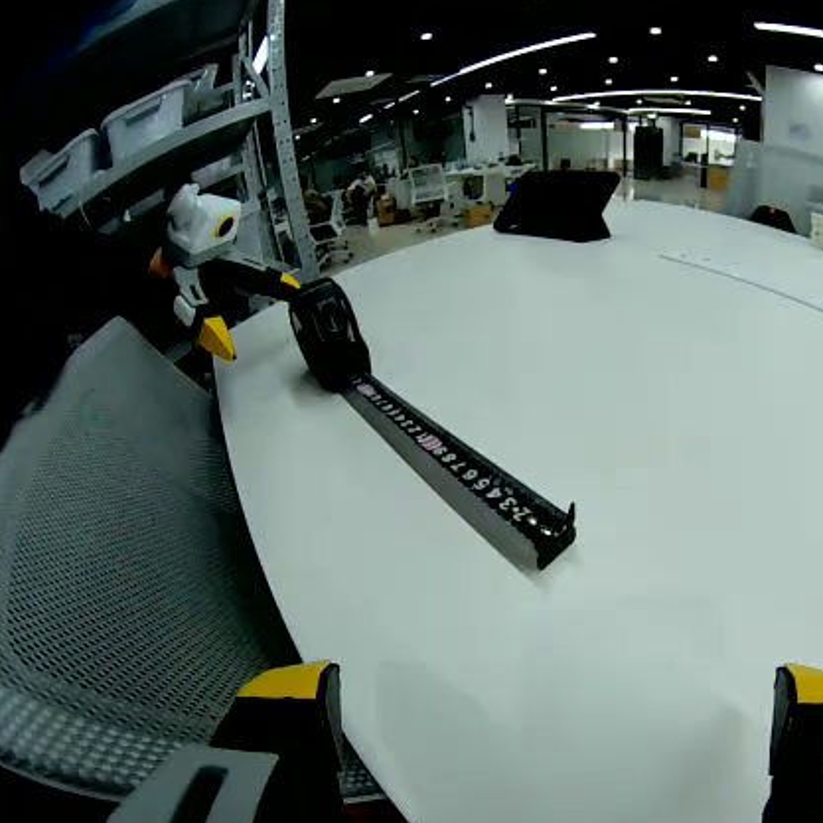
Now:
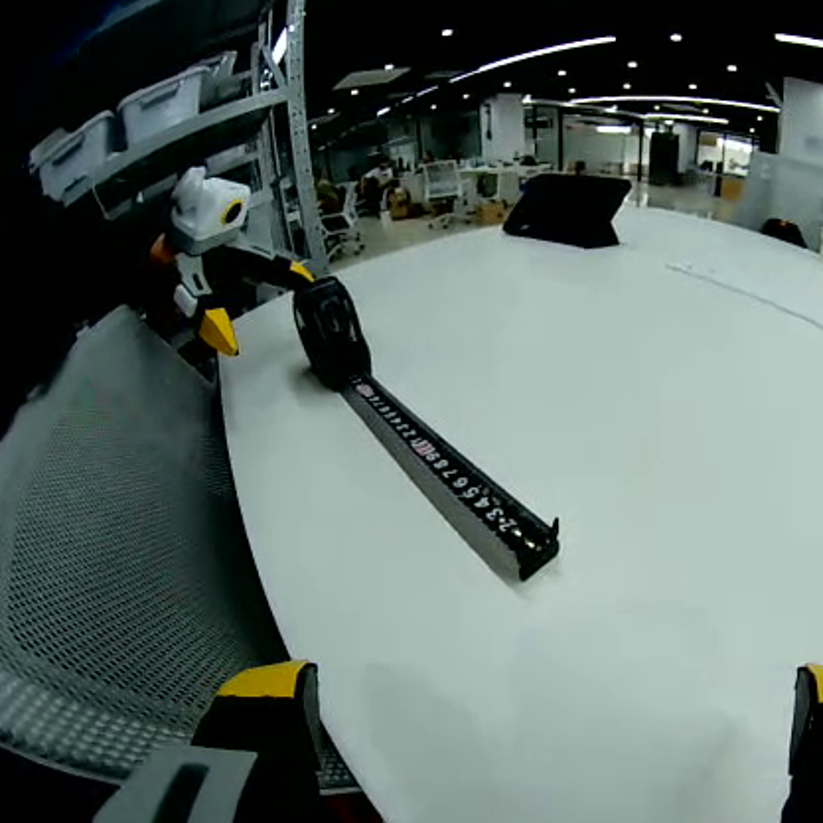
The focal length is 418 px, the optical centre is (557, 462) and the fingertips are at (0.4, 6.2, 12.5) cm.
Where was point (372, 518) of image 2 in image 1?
[380, 515]
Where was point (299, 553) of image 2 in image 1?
[306, 555]
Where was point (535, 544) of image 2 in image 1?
[551, 531]
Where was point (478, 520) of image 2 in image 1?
[491, 510]
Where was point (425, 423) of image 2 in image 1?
[430, 418]
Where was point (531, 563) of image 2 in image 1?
[548, 551]
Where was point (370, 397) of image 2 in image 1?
[371, 396]
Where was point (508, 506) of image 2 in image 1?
[521, 495]
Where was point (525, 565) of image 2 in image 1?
[543, 553]
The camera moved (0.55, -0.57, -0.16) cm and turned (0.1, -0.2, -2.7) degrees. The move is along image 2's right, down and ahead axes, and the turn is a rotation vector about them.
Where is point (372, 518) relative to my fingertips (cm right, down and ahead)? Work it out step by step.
Match in image 1: (380, 515)
Lens distortion: small
Without the rotation = (380, 515) rotated by (-0.1, 0.2, 2.7) degrees = (379, 507)
Disparity in y = 507 − 518 = -11 px
Pixels from centre = 507 − 462 = 45 px
Depth = (focal length × move down − pixels from centre × move ahead) ÷ disparity = (418 × (-0.57) − 45 × (-0.16)) ÷ (-11) = (-238.26 − (-7.2)) ÷ (-11) = -231.06 ÷ (-11) = 21.0 cm
Right of the camera ≈ -10.1 cm
Down from the camera ≈ 3.0 cm
From the fingertips = (right, down, depth) − fingertips = (-10.1, 3.0, 21.0) − (0.4, 6.2, 12.5) = (-10.5, -3.2, 8.5) cm
If I closed now, would that point be between the fingertips? no
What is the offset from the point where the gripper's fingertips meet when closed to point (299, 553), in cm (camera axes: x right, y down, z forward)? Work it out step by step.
Match in image 1: (306, 555)
Lens distortion: too large to triangulate
Depth ≈ 18.5 cm
Right of the camera ≈ -13.5 cm
Down from the camera ≈ 4.8 cm
From the fingertips = (right, down, depth) − fingertips = (-13.5, 4.8, 18.5) − (0.4, 6.2, 12.5) = (-13.9, -1.4, 6.0) cm
If I closed now, would that point be between the fingertips? no
